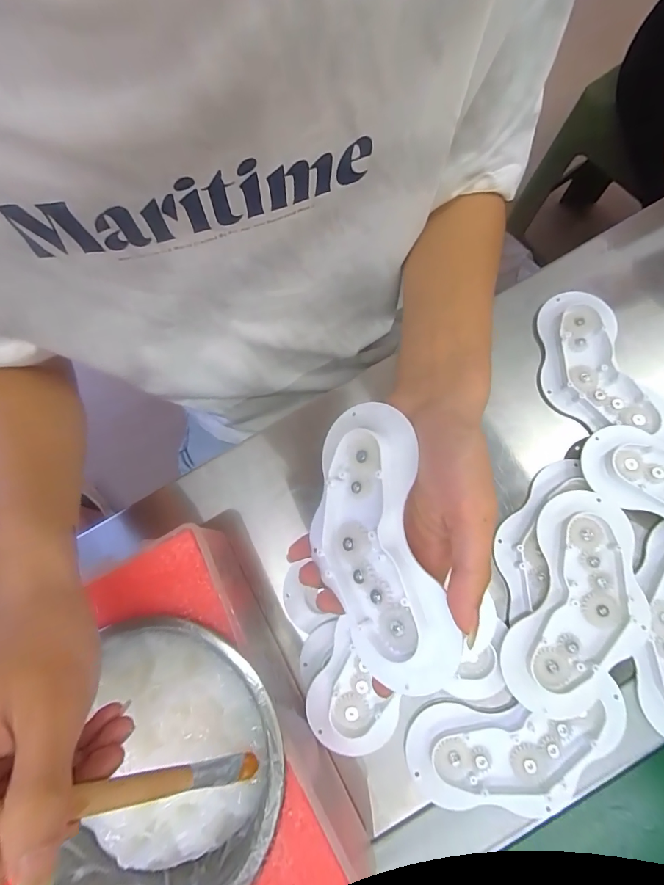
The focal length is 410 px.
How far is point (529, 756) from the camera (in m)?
0.265
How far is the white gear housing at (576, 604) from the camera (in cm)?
28.2
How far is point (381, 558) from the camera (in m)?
0.218
